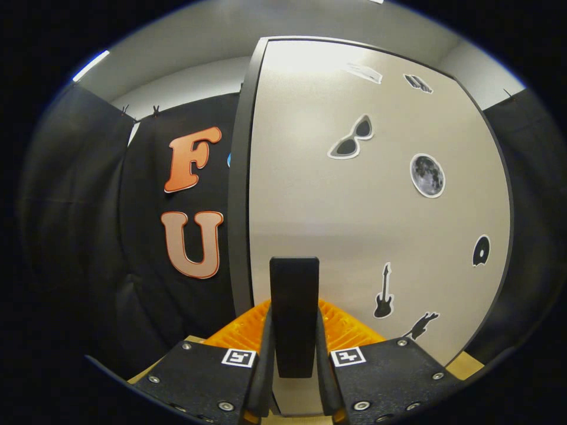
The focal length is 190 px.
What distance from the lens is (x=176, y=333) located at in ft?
2.104

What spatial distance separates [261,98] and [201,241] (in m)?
0.631

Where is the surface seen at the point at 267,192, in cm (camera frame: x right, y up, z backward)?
(-1.2, 1.8, -14.8)

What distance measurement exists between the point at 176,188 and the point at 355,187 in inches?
30.02

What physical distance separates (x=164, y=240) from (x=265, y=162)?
753mm

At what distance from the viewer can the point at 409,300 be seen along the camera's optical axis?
0.134 m

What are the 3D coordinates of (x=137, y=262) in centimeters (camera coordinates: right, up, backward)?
(-67.3, -24.9, -66.8)

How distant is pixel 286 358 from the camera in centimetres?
10.2

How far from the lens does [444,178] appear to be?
137 millimetres

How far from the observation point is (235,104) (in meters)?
0.738

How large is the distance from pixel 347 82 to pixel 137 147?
106.1 centimetres

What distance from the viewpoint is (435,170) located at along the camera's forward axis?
13.8cm

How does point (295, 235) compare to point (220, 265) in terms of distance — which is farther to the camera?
point (220, 265)

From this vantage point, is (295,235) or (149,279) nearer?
(295,235)

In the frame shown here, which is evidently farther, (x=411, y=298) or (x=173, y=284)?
(x=173, y=284)

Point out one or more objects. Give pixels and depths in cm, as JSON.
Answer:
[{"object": "guitar", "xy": [384, 294], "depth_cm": 13.6}, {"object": "shoe cabinet door", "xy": [370, 224], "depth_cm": 14.1}, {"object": "moon", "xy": [427, 175], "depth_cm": 13.9}, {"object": "black upright handle", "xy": [294, 296], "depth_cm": 11.1}]

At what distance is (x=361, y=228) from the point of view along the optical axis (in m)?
0.142

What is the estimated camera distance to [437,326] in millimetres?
128
